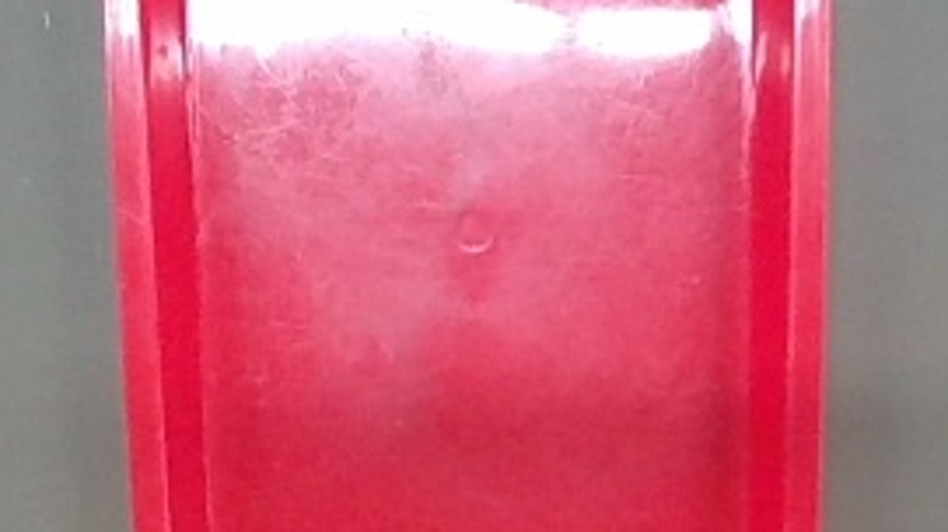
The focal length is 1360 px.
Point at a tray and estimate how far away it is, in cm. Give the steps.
Position in the image: (138, 243)
Endpoints: (120, 292), (827, 292)
Size in pixels = 827 - 120 = 707 px
Actual size ≈ 26.8 cm
Depth = focal length × actual size / size in pixels = 1360 × 26.8 / 707 = 51.6 cm
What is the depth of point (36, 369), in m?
0.55
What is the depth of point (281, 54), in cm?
52.5
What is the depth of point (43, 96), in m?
0.53
